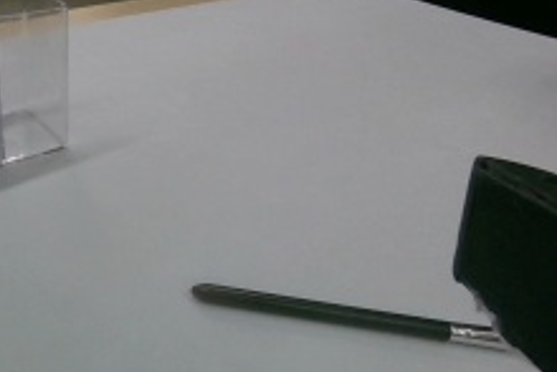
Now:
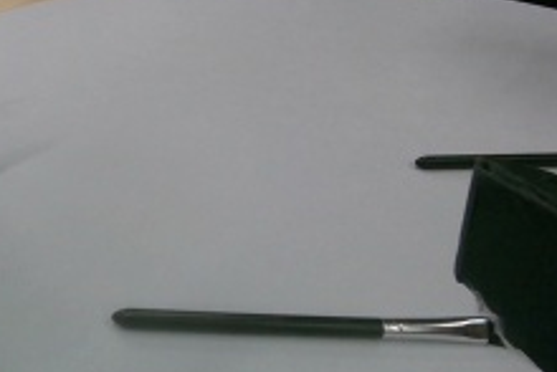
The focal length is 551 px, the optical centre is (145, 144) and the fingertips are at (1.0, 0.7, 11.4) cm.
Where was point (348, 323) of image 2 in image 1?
[416, 322]
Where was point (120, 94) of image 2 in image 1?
[201, 102]
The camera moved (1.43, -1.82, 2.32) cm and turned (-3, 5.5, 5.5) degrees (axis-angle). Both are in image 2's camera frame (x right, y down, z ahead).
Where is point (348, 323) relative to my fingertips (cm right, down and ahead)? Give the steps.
In image 1: (416, 322)
Lens distortion: small
Corrected for the turn = (416, 322) rotated by (3, -5.5, -5.5) degrees = (363, 261)
Shift in y = 261 - 323 = -62 px
Pixels from centre = 261 - 144 = 117 px
Depth = (focal length × move down - pixels from centre × move ahead) / shift = (551 × (-1.82) - 117 × 2.32) / (-62) = (-1002.82 - 271.44) / (-62) = -1274.26 / (-62) = 20.6 cm
Right of the camera = (x - centre x) × depth / focal length = (348 - 145) × 20.6 / 551 = 7.6 cm
Down from the camera = (y - centre y) × depth / focal length = (323 - 144) × 20.6 / 551 = 6.7 cm
From the fingertips = (right, down, depth) - fingertips = (7.6, 6.7, 20.6) - (1.0, 0.7, 11.4) = (6.6, 6.0, 9.2) cm
If I closed now, would that point be between the fingertips? no
